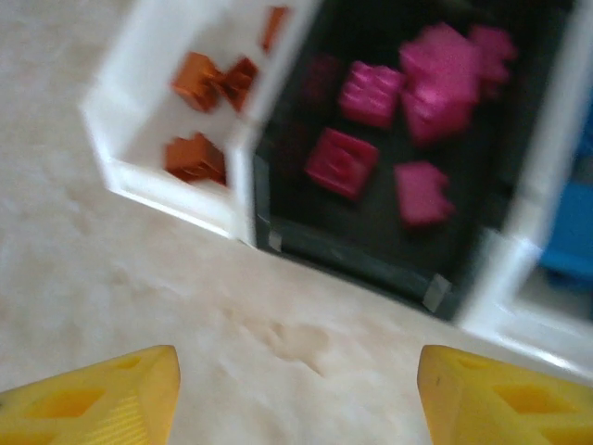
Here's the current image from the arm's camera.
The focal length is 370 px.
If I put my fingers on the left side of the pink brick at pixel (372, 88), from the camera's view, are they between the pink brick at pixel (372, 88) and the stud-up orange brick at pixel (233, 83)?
Yes
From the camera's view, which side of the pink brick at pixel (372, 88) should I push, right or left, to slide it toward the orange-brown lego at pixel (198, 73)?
Right
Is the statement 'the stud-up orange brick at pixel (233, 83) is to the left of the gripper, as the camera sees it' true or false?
True
